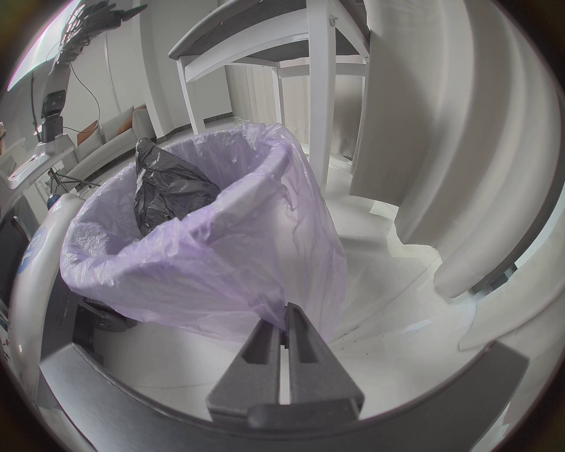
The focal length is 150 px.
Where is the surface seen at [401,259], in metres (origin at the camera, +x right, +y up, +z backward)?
(0.270, -0.073, -0.287)

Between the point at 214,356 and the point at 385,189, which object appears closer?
the point at 214,356

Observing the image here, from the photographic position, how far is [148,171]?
124 millimetres

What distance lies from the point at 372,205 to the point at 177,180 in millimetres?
471

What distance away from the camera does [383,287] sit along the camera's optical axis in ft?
0.83

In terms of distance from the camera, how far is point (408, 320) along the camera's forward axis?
0.660ft

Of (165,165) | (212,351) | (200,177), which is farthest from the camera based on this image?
(212,351)

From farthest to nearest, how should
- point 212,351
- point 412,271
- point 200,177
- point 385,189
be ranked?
point 385,189, point 412,271, point 212,351, point 200,177

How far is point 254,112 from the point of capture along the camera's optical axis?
112.5 centimetres

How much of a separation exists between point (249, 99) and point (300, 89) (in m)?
0.84

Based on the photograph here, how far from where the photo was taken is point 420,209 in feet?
0.73

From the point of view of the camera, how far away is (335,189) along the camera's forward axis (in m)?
0.48

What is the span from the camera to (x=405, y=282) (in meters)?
0.25

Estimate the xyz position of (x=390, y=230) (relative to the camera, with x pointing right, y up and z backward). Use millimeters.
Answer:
(282, -9, -348)

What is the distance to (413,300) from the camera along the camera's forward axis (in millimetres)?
223

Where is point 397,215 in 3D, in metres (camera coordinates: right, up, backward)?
(0.290, 0.029, -0.326)

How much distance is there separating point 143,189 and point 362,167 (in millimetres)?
434

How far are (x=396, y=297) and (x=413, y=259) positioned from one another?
11.5 cm

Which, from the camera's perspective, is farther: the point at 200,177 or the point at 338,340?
the point at 338,340

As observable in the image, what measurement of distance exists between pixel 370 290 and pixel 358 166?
0.962 feet

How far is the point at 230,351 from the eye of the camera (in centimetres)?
20.3

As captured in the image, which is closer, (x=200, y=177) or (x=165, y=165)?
(x=165, y=165)

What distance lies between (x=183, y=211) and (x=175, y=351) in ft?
0.86
